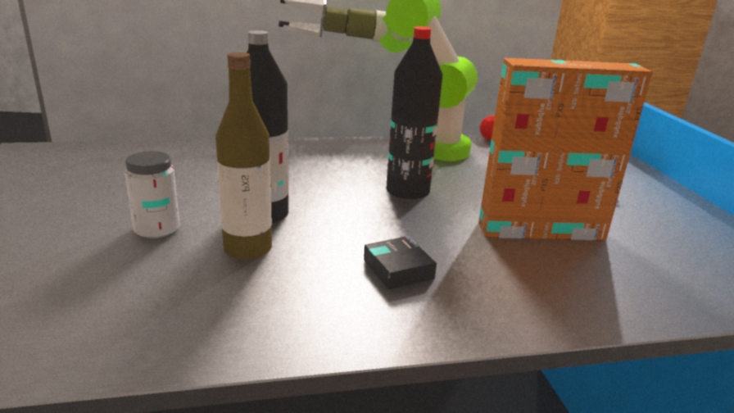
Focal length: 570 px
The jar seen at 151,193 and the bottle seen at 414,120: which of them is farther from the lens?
the bottle
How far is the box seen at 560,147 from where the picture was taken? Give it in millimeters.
900 mm
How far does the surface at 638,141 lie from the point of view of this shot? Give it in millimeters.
1359 mm
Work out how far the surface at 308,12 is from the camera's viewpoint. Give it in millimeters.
1571 mm
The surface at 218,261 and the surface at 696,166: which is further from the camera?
the surface at 696,166
